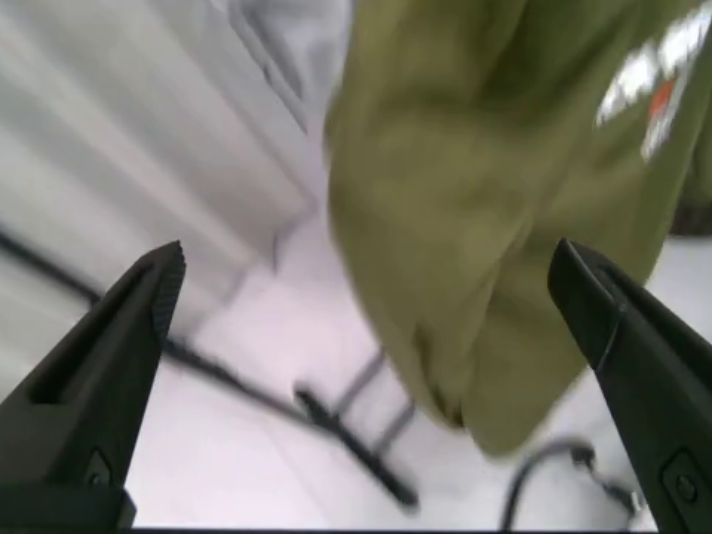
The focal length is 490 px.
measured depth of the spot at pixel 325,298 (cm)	139.7
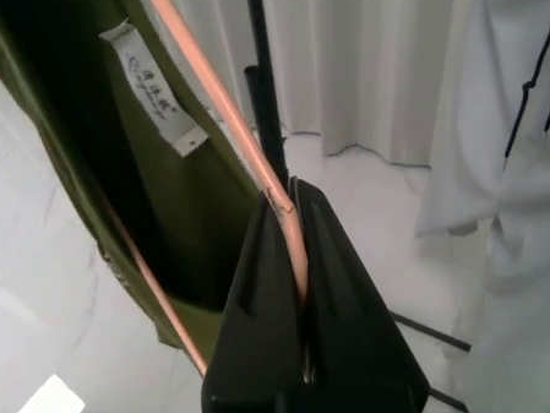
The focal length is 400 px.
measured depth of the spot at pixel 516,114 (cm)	45.8
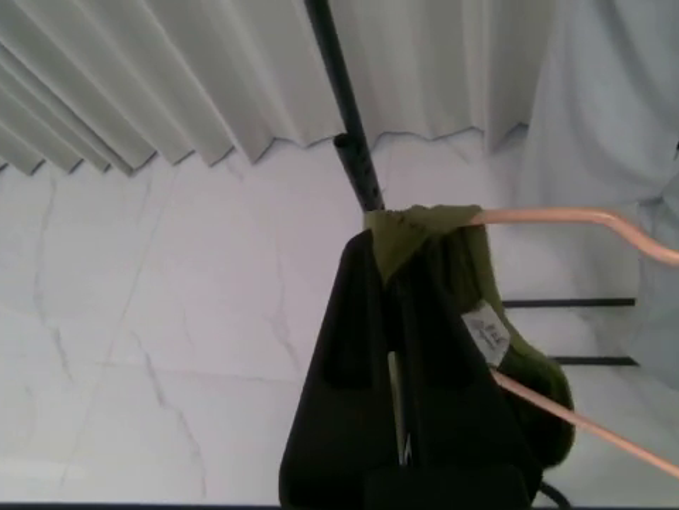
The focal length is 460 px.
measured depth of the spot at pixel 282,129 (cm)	160.0
